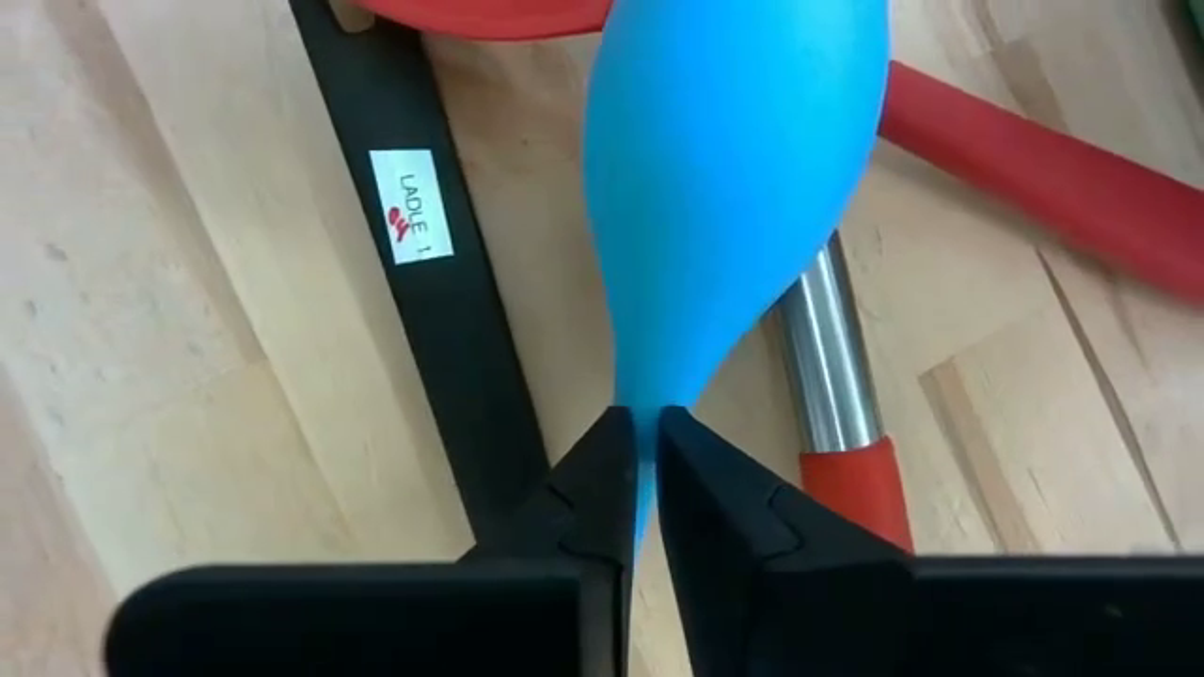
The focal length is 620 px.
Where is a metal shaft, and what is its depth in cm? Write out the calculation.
Position in the image: (826, 377)
Edge pixels: (786, 355), (862, 339)
Size in the image = √((862 − 786)² + (355 − 339)²) = 78 px
Actual size ≈ 1.6 cm
Depth = focal length × actual size / size in the image = 620 × 1.6 / 78 = 12.7 cm
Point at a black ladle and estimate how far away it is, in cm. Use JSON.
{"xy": [424, 283], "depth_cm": 12.8}
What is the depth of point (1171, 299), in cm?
15.0
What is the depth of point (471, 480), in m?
0.128
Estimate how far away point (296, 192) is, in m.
0.128
